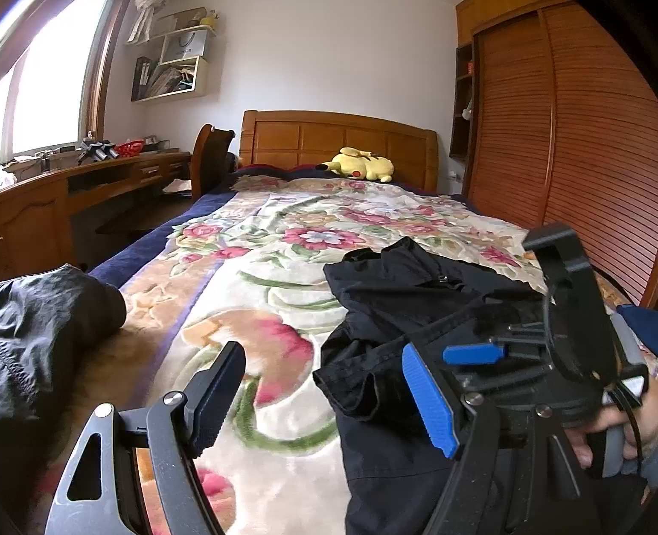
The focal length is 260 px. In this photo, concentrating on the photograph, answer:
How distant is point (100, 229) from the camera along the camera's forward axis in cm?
89.5

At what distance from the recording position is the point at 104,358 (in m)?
0.21

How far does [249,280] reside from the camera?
0.42 m

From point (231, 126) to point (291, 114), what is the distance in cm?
45.1

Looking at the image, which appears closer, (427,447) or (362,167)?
(427,447)

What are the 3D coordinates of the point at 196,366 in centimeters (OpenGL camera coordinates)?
(-13.8, -10.2, -23.6)

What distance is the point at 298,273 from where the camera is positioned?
45.8 cm

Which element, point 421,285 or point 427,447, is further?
point 421,285

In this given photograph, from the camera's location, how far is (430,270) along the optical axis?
1.672 feet

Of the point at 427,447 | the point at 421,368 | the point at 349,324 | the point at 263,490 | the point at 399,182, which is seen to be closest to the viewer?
the point at 421,368

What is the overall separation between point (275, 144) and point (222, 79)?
0.71m

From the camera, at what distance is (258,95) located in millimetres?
1557

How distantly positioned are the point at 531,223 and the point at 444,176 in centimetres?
102.8

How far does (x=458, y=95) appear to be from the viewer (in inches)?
62.10

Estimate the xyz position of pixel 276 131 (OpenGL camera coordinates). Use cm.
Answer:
(-35.4, 93.3, -161.7)

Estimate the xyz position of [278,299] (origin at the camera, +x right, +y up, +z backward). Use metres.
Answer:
(-0.074, -0.046, -0.378)

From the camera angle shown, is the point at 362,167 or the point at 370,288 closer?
the point at 370,288

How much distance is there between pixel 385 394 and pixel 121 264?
1.733 ft

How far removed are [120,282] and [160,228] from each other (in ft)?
1.07

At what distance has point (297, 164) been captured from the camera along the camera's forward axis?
1.68m

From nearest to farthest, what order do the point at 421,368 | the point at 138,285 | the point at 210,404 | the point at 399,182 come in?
the point at 210,404, the point at 421,368, the point at 138,285, the point at 399,182

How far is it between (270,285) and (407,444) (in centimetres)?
31.0

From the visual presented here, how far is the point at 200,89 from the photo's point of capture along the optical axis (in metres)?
1.38
